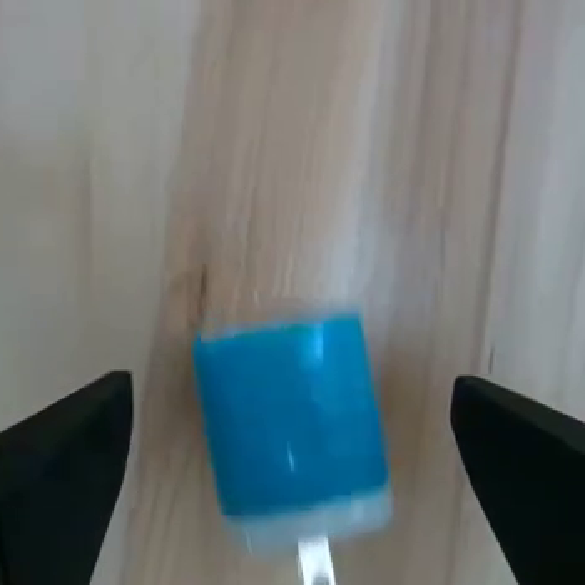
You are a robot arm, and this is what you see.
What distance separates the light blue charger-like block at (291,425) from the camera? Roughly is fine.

The light blue charger-like block at (291,425) lies at roughly 0.10 meters from the camera.

